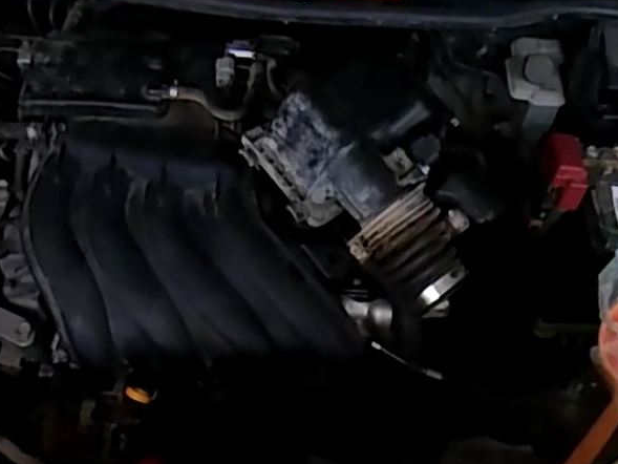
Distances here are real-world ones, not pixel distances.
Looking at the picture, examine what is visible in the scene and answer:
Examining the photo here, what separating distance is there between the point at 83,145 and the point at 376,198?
314mm

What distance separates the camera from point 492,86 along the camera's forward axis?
999mm

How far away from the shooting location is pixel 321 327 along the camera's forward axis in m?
0.72

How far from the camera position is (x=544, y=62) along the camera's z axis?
0.81m

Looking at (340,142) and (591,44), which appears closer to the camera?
(340,142)

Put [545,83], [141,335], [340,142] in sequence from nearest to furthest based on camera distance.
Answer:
[340,142] → [141,335] → [545,83]

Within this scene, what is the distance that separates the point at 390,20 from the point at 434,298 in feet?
0.92

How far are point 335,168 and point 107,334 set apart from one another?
11.25 inches

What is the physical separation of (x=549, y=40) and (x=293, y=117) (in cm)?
43.3

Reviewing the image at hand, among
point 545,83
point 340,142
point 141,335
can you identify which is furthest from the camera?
point 545,83

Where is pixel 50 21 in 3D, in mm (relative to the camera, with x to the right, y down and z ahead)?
(-334, -273, 966)

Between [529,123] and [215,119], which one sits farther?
[529,123]

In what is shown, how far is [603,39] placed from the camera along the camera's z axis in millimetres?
785

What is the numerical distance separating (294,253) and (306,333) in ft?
0.27

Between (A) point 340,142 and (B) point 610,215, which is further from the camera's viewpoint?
(B) point 610,215

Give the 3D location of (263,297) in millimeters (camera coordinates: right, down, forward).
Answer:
(-45, 66, 722)

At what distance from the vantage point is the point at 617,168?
0.75 metres

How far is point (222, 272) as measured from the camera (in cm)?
72.8

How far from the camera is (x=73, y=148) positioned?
760 millimetres

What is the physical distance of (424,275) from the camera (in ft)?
2.16

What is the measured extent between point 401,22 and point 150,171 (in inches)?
11.66

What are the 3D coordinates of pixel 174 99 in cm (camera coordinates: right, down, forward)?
(-14.0, -13.9, 76.8)

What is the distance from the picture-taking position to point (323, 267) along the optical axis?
0.73m
